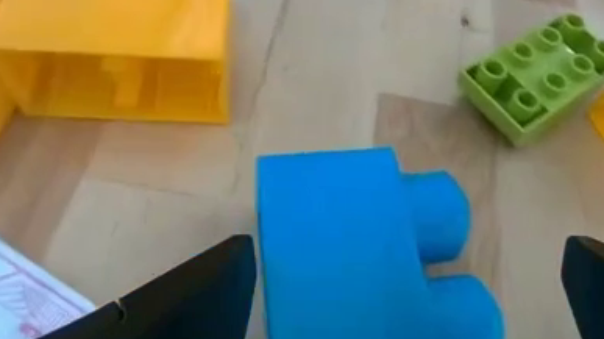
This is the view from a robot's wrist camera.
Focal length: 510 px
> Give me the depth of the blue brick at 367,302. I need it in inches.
4.6 inches.
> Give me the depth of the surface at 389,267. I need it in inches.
4.8 inches.
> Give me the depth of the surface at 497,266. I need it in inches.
6.1 inches.
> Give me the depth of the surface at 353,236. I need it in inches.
4.9 inches.
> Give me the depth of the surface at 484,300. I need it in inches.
4.9 inches.
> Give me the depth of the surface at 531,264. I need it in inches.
6.2 inches.
